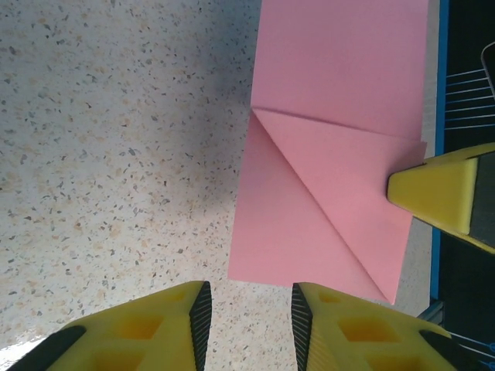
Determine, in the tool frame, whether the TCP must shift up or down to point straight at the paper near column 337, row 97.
Up
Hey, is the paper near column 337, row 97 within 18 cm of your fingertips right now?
Yep
